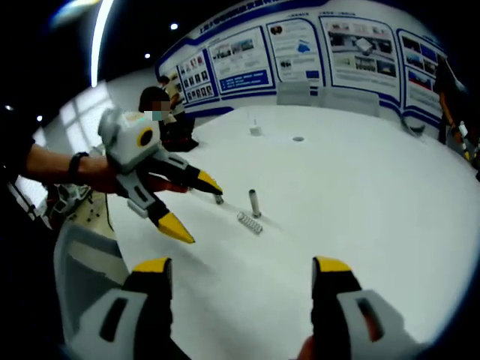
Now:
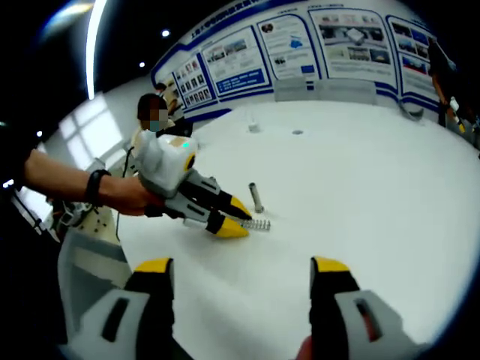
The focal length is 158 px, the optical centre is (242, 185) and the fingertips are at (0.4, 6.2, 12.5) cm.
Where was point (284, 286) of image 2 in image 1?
[280, 288]
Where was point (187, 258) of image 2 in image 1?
[185, 256]
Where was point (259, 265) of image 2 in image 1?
[257, 268]
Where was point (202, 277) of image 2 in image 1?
[200, 276]
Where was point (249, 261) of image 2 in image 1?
[246, 263]
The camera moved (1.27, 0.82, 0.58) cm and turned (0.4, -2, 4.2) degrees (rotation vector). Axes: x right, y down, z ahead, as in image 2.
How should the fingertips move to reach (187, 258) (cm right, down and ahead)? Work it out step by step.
Same point in image 1: (185, 256)
Lens distortion: too large to triangulate
Depth ≈ 23.2 cm
Right of the camera ≈ -9.1 cm
Down from the camera ≈ 12.1 cm
Offset = (right, down, depth) - fingertips = (-9.1, 12.1, 23.2) - (0.4, 6.2, 12.5) = (-9.5, 5.9, 10.7) cm
Between the fingers? no
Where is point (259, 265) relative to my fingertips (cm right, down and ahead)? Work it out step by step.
Same point in image 1: (257, 268)
Lens distortion: small
Corrected for the turn = (257, 268) rotated by (-0.4, 2, -4.2) degrees = (269, 268)
Disparity in x = 269 - 259 = 10 px
Pixels from centre = 269 - 242 = 27 px
Depth = (focal length · move right - pixels from centre · move ahead) / disparity = (158 · 1.27 - 27 · 0.58) / 10 = (200.66 - 15.66) / 10 = 185 / 10 = 18.5 cm
Right of the camera ≈ 2.3 cm
Down from the camera ≈ 10.4 cm
Offset = (right, down, depth) - fingertips = (2.3, 10.4, 18.5) - (0.4, 6.2, 12.5) = (1.9, 4.2, 6.0) cm
Between the fingers? no
